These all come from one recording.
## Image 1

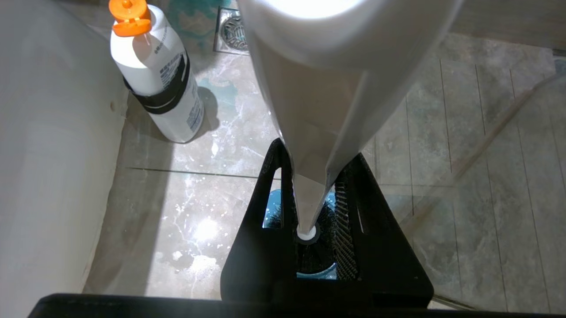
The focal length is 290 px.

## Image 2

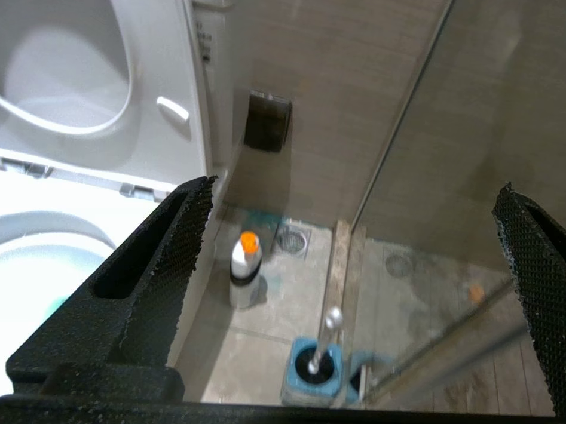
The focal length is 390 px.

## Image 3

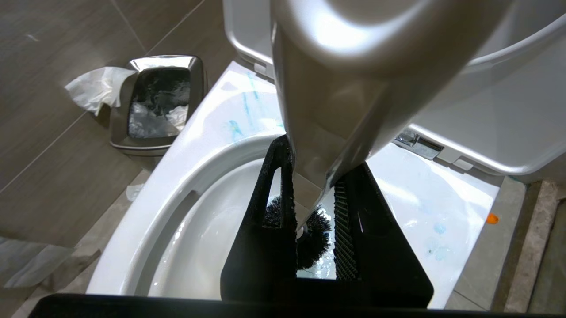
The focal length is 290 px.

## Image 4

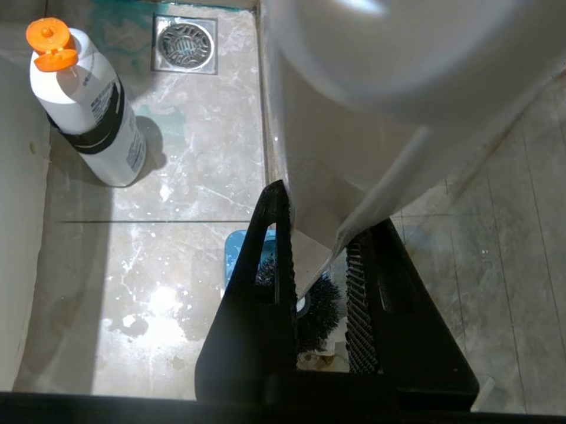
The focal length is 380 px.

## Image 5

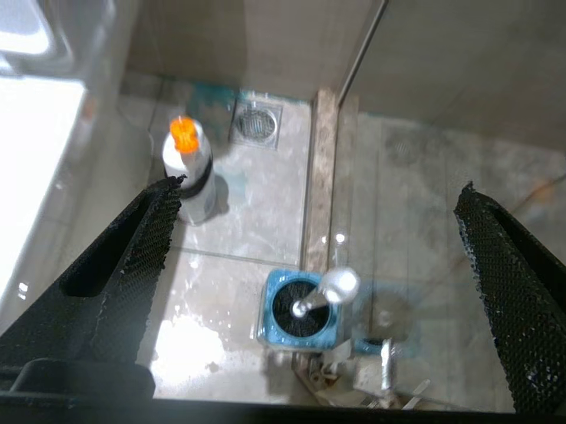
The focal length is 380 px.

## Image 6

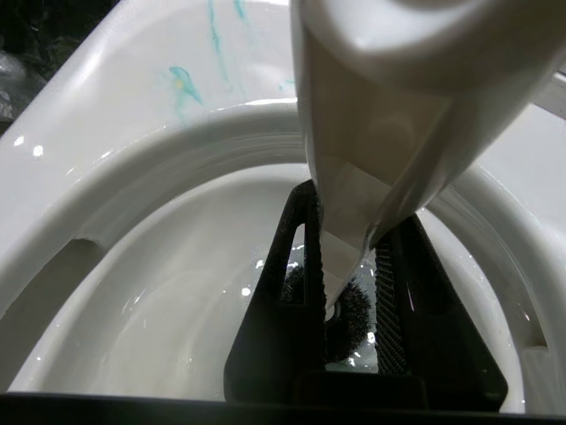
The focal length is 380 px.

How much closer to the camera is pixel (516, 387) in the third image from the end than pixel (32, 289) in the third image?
13.7 centimetres

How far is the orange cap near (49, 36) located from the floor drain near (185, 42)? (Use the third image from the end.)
around 34.0 centimetres

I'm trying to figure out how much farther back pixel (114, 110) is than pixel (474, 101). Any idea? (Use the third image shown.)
around 27.9 centimetres

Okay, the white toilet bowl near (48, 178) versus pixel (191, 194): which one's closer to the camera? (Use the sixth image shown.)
the white toilet bowl near (48, 178)

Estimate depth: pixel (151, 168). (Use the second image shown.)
around 58.5 centimetres

